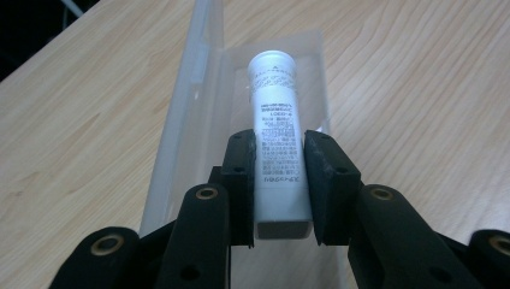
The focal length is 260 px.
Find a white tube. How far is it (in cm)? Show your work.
Position in the image: (277, 139)
Edges: (256, 146), (301, 144)
Size in pixels = √((301 - 256)² + (146 - 144)²) = 45 px
Actual size ≈ 1.7 cm
Distance from the camera = focal length × actual size / size in pixels = 260 × 1.7 / 45 = 9.8 cm
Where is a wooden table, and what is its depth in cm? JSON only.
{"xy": [421, 77], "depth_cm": 16.0}
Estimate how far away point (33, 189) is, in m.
0.220
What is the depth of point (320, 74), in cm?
18.5
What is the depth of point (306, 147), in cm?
9.9
